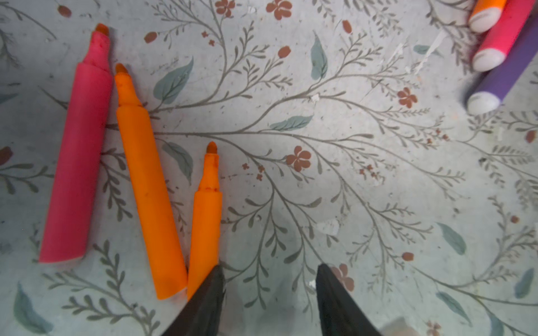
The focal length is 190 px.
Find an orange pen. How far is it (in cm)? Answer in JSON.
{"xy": [161, 238], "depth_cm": 9.5}
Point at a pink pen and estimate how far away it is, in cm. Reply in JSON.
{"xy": [77, 168], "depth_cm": 9.4}
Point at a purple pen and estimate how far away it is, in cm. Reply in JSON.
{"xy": [488, 96], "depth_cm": 12.3}
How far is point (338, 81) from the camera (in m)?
0.127
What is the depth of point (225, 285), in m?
0.109
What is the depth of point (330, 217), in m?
0.119
